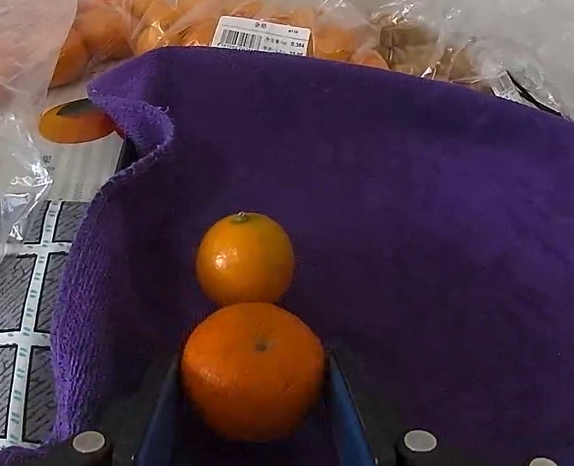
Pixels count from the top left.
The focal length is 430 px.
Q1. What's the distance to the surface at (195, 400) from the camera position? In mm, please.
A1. 106 mm

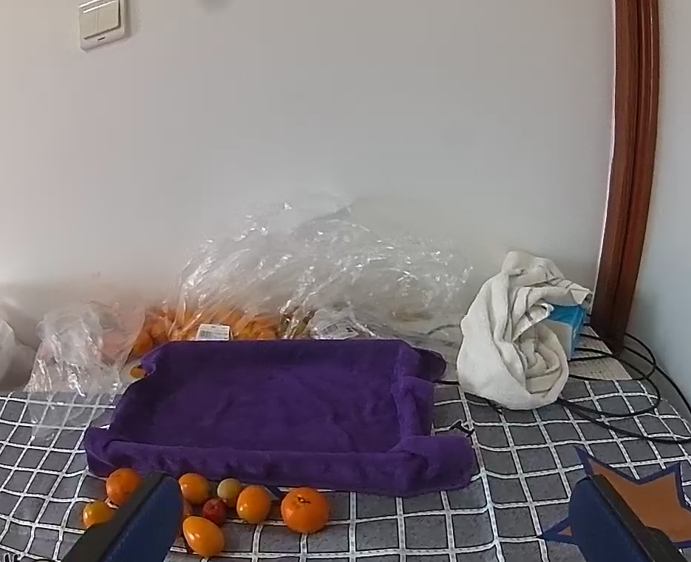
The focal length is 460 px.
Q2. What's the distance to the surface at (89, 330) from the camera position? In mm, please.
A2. 591 mm

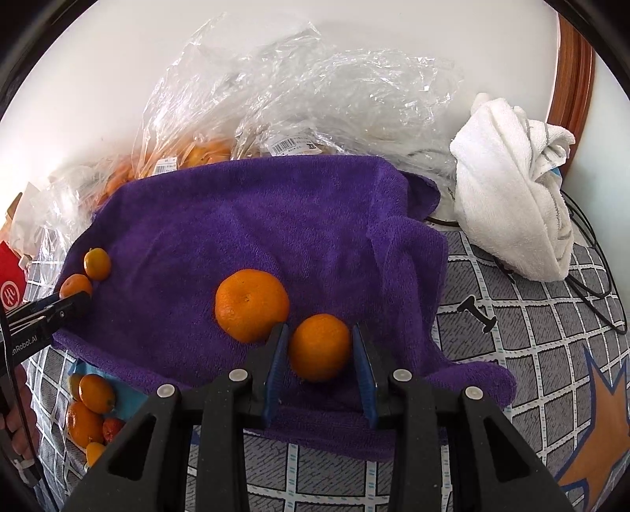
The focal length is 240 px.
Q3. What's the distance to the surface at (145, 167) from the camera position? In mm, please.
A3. 267 mm

